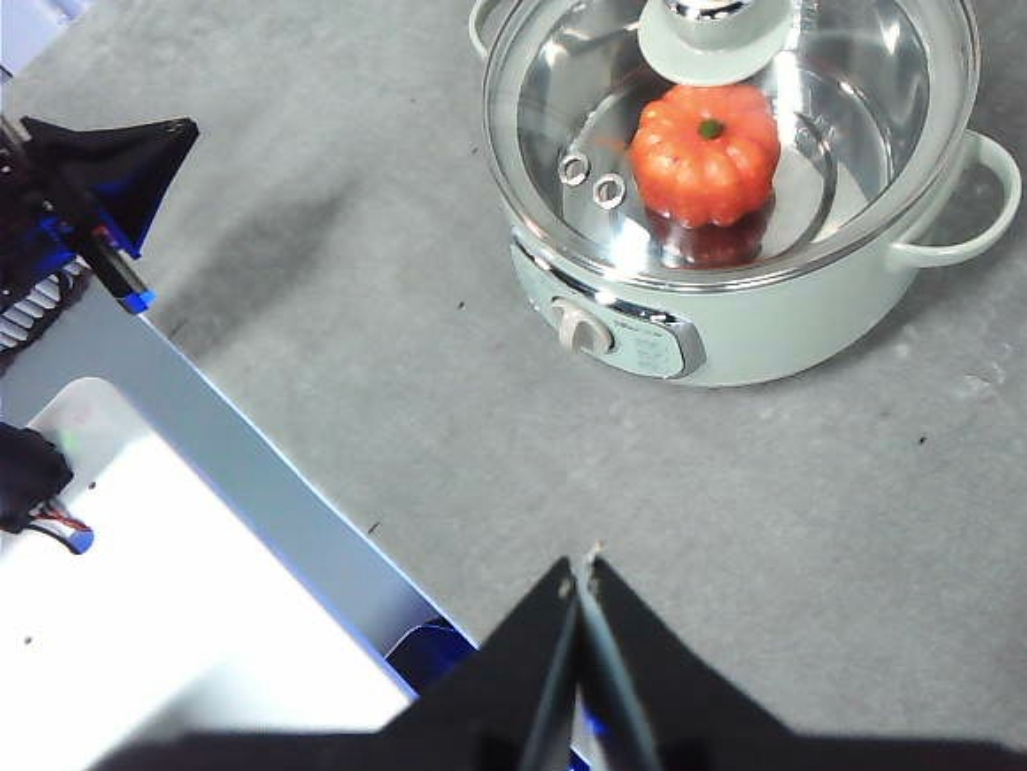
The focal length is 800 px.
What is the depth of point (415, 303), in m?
0.546
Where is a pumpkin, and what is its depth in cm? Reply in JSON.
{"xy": [705, 151], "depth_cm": 41.2}
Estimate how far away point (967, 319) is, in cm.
47.0
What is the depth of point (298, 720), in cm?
46.1
